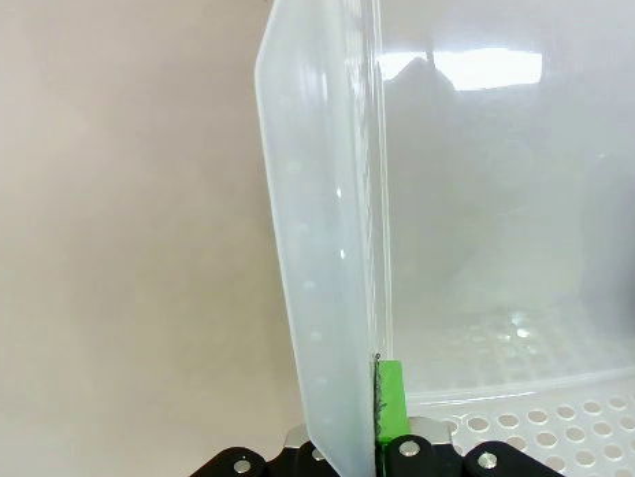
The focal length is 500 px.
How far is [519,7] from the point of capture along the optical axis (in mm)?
144

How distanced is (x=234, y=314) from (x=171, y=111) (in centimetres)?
8.9

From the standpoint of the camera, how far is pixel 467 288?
0.192 m

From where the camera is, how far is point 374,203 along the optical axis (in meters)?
0.179

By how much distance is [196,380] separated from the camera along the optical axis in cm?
23.3

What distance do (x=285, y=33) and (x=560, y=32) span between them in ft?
0.401

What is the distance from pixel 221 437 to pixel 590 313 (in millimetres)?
194

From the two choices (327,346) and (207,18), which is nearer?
(327,346)

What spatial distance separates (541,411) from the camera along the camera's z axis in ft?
0.655

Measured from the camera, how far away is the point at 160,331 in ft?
0.732

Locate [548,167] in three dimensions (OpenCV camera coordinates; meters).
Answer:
(0.083, -0.026, 0.165)

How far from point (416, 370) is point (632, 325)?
0.104m

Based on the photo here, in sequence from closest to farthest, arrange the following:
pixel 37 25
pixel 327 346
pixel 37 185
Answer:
pixel 327 346
pixel 37 25
pixel 37 185

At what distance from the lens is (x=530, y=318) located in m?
0.195

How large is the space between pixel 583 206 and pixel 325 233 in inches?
5.46

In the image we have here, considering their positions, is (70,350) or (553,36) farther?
(70,350)

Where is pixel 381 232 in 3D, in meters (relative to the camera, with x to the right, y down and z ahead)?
(0.024, -0.002, 0.185)

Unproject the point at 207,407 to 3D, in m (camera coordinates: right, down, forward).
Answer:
(-0.057, 0.086, 0.239)

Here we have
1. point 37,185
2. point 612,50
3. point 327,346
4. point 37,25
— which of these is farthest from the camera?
point 37,185

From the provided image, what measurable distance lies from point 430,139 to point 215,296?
11.1 centimetres

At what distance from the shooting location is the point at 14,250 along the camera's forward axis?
0.220 meters

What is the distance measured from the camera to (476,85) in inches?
6.21

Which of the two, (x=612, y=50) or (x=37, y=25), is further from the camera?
(x=37, y=25)
